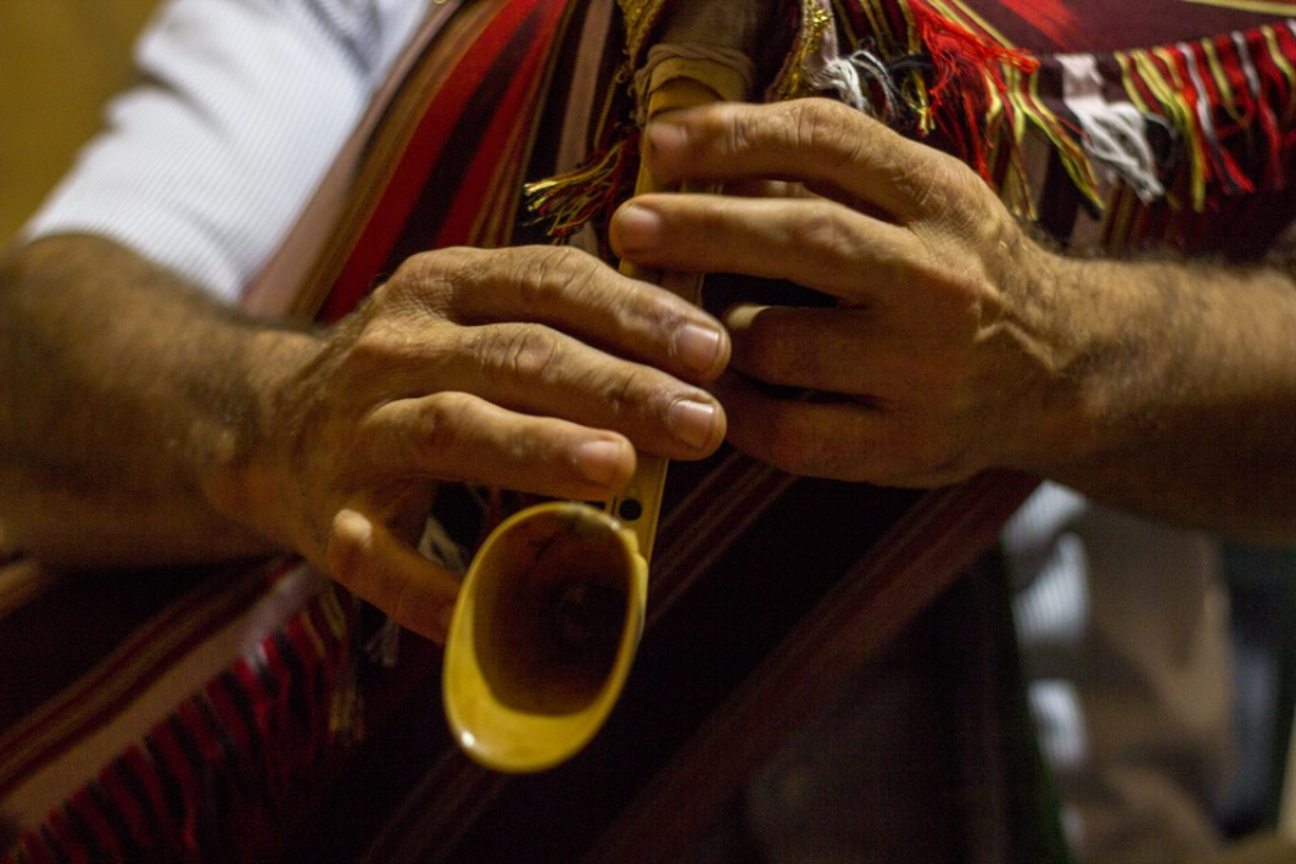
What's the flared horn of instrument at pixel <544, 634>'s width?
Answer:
5.5 centimetres, roughly.
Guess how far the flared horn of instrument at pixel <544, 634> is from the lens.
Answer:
It's about 46.8 centimetres away.
